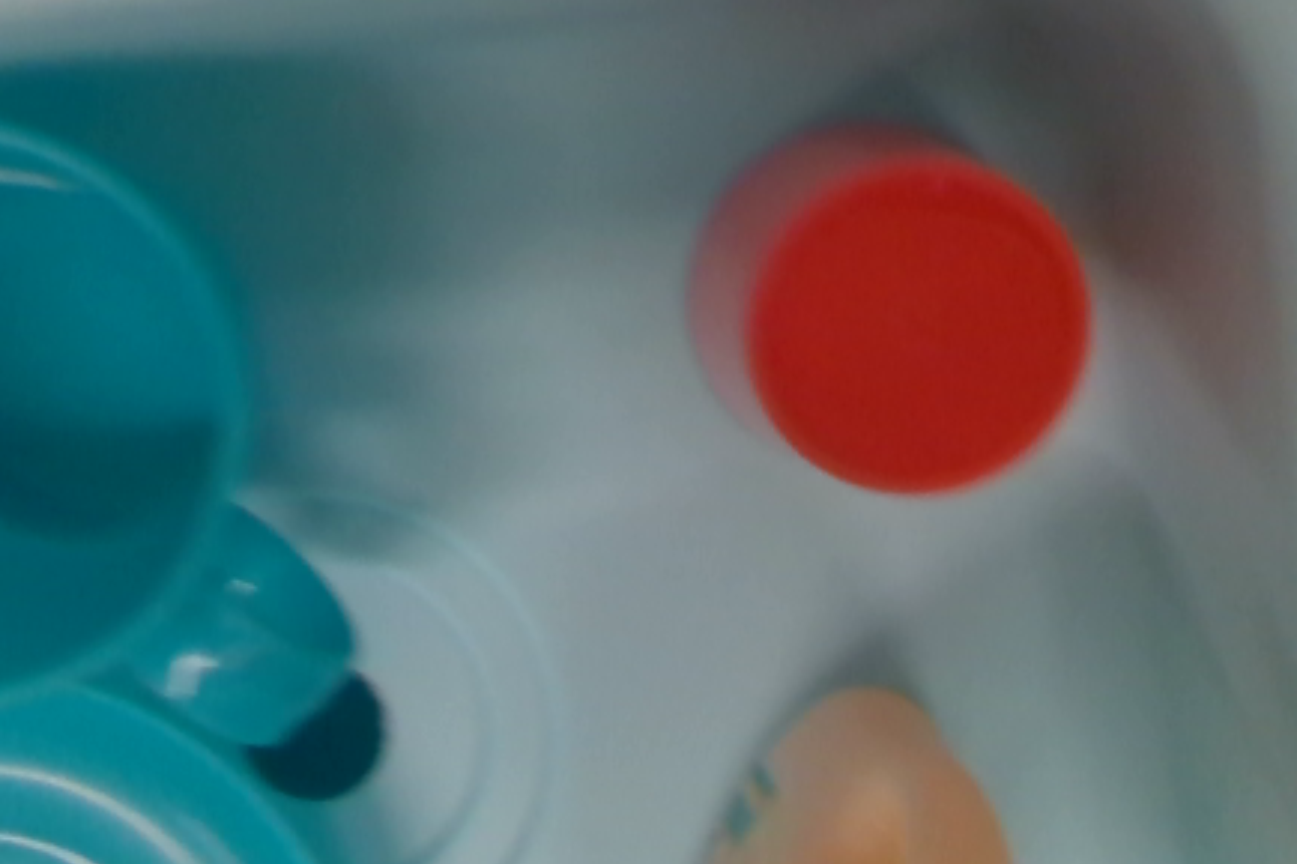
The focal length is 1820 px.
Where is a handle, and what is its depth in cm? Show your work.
Location: (252, 650)
Edges: (187, 595), (332, 690)
Size in the image = sqrt((332 - 187)**2 + (690 - 595)**2) = 173 px
Actual size ~ 1.9 cm
Depth = focal length * actual size / size in the image = 1820 * 1.9 / 173 = 20.0 cm
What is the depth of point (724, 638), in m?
0.220
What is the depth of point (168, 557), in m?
0.190
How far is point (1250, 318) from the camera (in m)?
0.163
